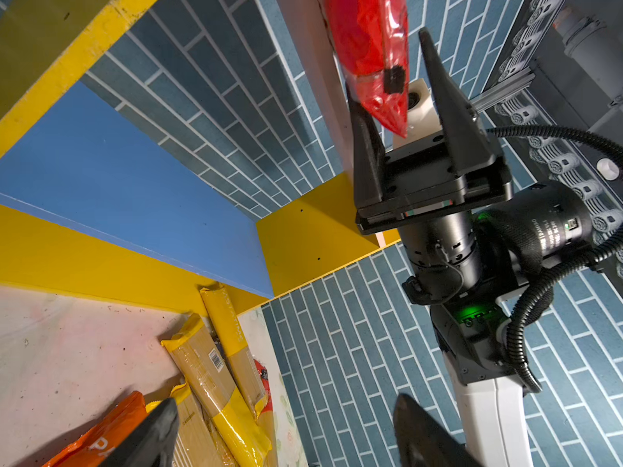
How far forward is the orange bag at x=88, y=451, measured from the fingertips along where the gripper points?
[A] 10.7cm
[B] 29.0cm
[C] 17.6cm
[A] 10.7cm
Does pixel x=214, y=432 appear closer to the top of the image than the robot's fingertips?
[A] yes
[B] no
[B] no
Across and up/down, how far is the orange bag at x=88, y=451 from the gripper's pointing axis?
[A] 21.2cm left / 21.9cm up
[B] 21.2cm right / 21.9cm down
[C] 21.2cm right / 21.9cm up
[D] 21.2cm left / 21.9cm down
[D] 21.2cm left / 21.9cm down
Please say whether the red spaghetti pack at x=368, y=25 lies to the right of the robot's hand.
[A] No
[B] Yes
[B] Yes
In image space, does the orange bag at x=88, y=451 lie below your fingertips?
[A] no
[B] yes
[B] yes
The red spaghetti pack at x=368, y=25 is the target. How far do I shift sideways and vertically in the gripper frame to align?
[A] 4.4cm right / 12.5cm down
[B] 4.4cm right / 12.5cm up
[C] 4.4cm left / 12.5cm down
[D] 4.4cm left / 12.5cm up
[B] 4.4cm right / 12.5cm up
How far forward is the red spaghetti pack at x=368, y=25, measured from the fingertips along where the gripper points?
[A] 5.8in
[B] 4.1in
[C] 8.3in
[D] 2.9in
[B] 4.1in
